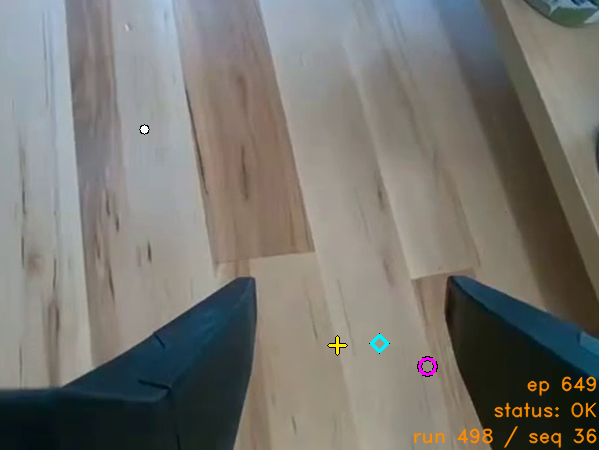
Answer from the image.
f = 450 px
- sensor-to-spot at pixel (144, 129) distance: 18.4 centimeters
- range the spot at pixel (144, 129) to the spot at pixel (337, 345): 11.7 centimeters
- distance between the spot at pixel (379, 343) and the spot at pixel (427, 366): 2.5 centimeters
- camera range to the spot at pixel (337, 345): 18.3 centimeters
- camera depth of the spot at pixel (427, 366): 19.4 centimeters
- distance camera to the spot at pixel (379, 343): 19.0 centimeters
